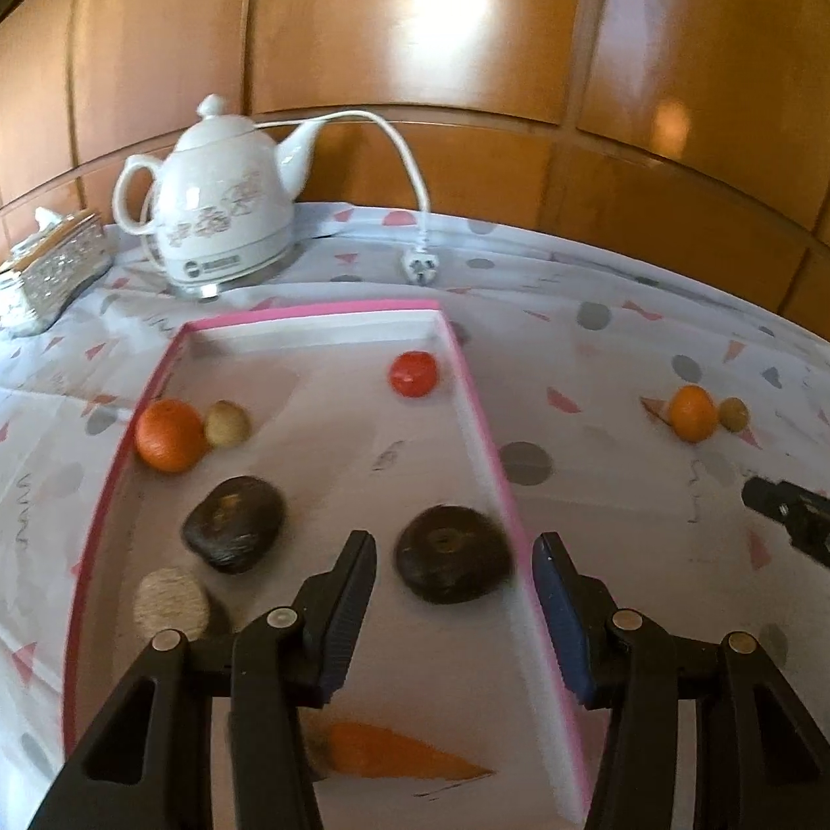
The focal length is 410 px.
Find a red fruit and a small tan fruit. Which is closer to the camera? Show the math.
Red fruit: at (414, 372), depth ≈ 22.1 cm
Small tan fruit: at (227, 423), depth ≈ 18.2 cm
Depths: 18.2 < 22.1
Closer: small tan fruit
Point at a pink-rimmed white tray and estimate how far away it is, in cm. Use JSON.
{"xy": [491, 465], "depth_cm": 17.4}
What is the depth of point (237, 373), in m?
0.24
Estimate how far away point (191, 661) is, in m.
0.06
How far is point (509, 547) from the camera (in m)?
0.15
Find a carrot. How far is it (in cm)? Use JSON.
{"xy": [397, 752], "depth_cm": 10.0}
